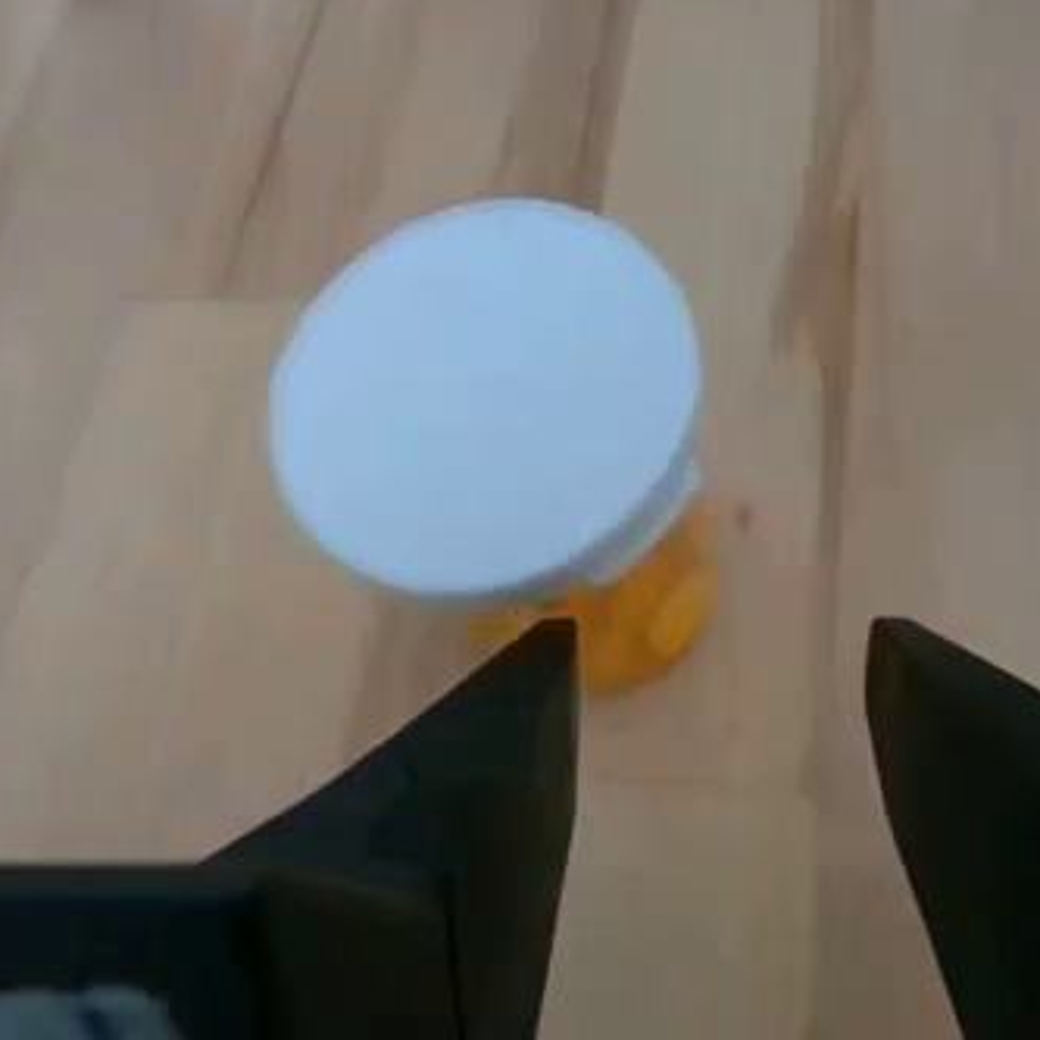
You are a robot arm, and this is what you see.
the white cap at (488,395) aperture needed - 4 centimetres
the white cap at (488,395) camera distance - 10 centimetres
